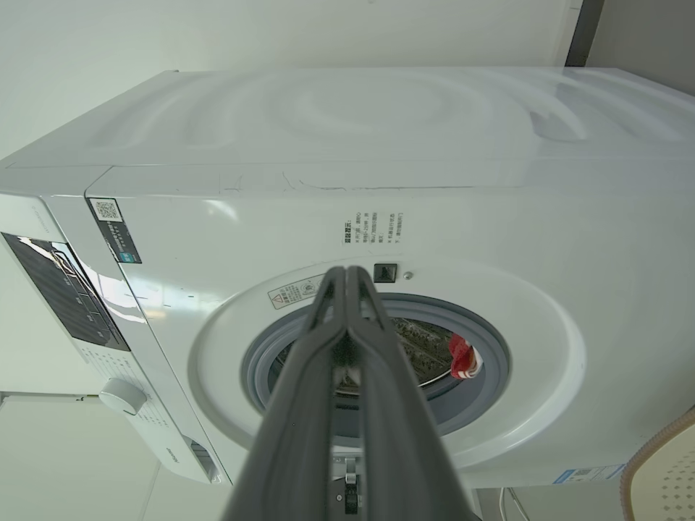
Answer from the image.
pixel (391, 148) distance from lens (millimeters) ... 339
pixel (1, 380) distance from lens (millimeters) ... 1288
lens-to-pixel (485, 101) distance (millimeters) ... 487
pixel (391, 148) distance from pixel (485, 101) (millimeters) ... 236
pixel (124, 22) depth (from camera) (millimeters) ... 676
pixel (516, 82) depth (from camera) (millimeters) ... 596
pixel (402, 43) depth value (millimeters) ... 741
